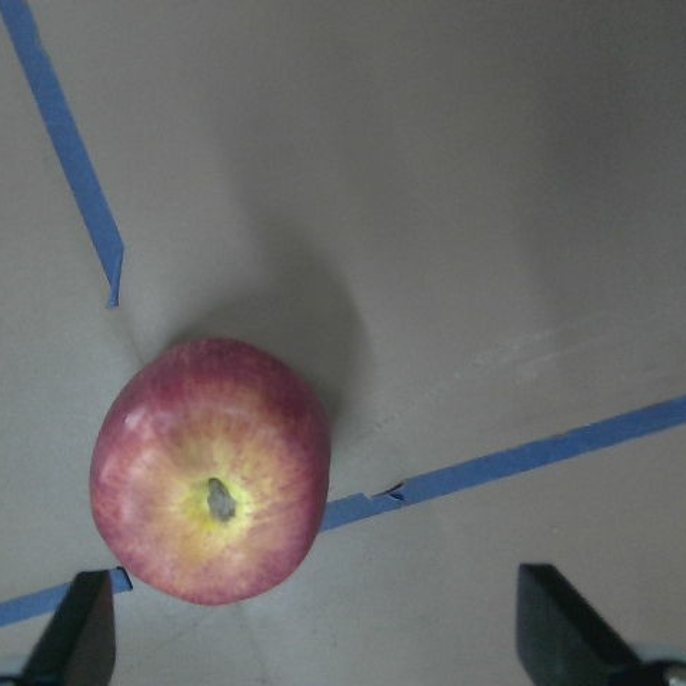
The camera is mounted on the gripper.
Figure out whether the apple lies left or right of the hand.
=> left
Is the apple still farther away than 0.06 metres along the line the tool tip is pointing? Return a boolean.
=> false
